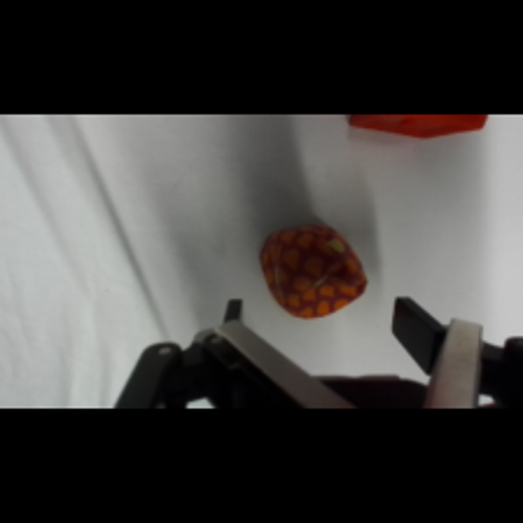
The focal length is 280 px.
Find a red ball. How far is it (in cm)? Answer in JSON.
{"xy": [311, 272], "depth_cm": 17.6}
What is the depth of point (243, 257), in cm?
21.6
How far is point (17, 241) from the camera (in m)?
0.208
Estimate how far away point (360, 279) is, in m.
0.188
